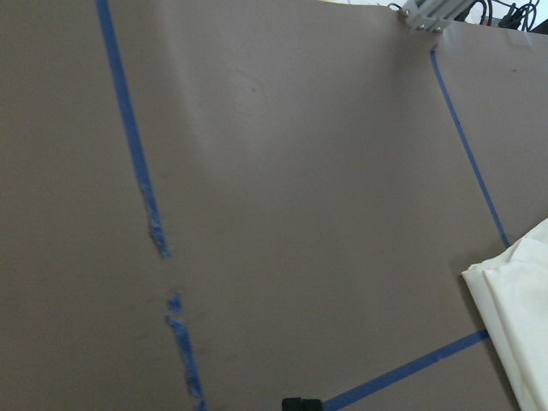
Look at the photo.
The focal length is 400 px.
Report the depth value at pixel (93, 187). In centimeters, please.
29
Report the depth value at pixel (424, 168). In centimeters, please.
45
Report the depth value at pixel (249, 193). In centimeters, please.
35
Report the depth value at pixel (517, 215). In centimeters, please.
50
